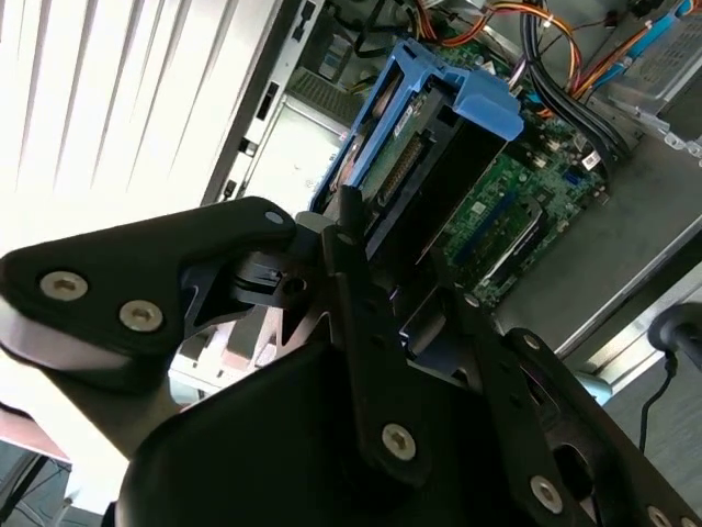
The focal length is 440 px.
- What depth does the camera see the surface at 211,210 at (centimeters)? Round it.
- ~10 centimeters
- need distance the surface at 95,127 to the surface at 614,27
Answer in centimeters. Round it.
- ~54 centimeters
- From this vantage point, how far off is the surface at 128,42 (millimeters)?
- ~427 millimeters
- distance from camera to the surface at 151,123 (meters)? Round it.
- ~0.47 meters
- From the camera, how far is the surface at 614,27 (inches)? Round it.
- ~16 inches
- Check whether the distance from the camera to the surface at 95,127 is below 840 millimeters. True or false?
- True
